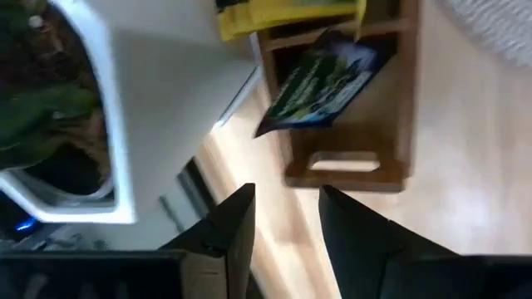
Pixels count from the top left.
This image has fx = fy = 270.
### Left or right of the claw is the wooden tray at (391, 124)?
right

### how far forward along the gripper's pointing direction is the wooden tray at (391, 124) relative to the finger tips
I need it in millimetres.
74 mm

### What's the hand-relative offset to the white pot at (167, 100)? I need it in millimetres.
49 mm left, 39 mm up, 8 mm forward

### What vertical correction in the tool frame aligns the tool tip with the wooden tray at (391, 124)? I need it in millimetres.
12 mm up

